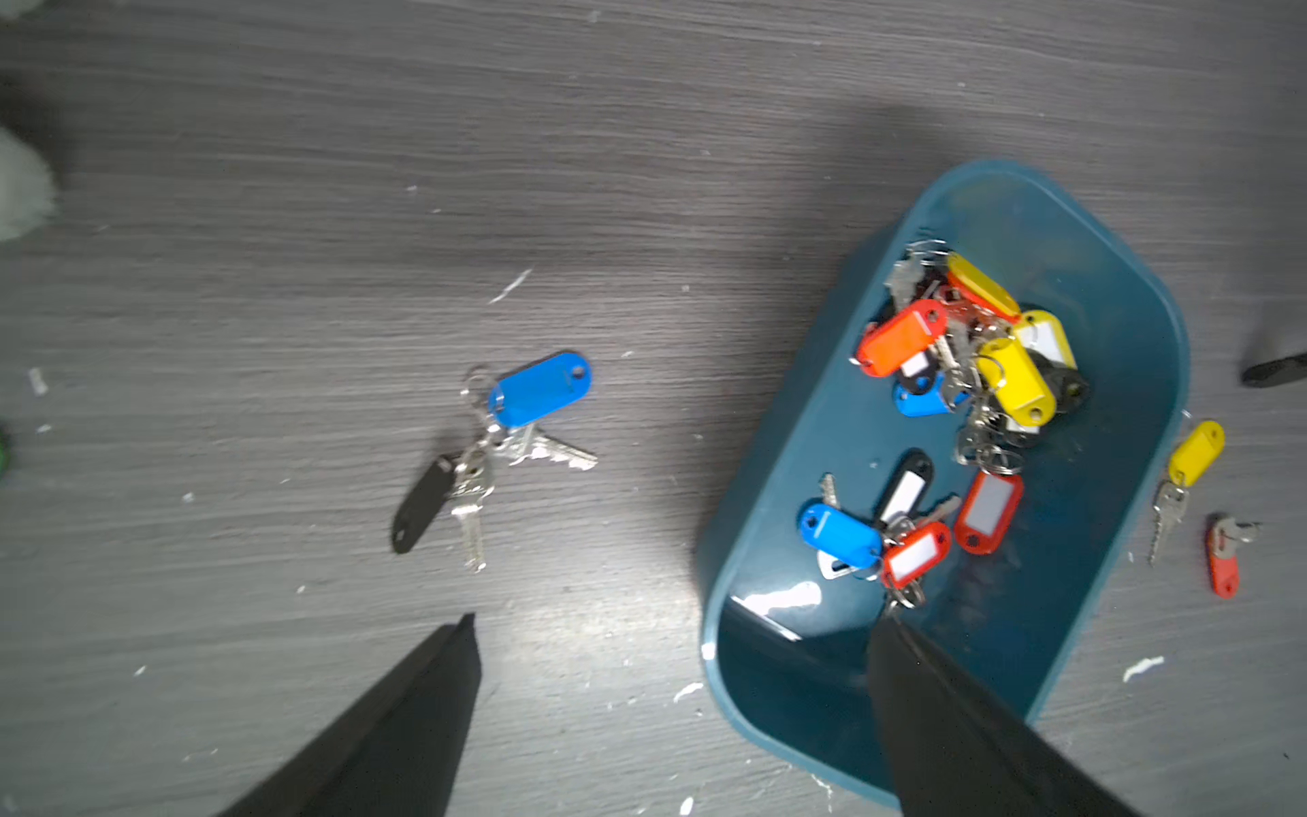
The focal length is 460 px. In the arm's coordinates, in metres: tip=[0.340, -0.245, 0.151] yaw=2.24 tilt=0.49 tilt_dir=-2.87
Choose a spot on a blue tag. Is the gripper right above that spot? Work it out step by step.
Blue tag: pixel (551, 384)
Spot straight below the gripper: (608, 495)
Gap right in the picture ≈ -0.027 m
Gap up in the picture ≈ 0.052 m
Picture right, in the arm's axes = (cos(yaw), sin(yaw)) = (cos(2.24), sin(2.24)) = (-0.620, 0.784)
Picture up, in the arm's axes = (-sin(yaw), cos(yaw)) = (-0.784, -0.620)
Move = gap right × picture right + gap up × picture up = -0.027 × (-0.620, 0.784) + 0.052 × (-0.784, -0.620) = (-0.024, -0.053) m
Goal = tip + move = (0.340, -0.245) + (-0.024, -0.053) = (0.316, -0.298) m
Length of the move = √((-0.024)² + (-0.053)²) = 0.058 m
Lined up (within 0.02 m)? 0.058 ≥ 0.02, so no
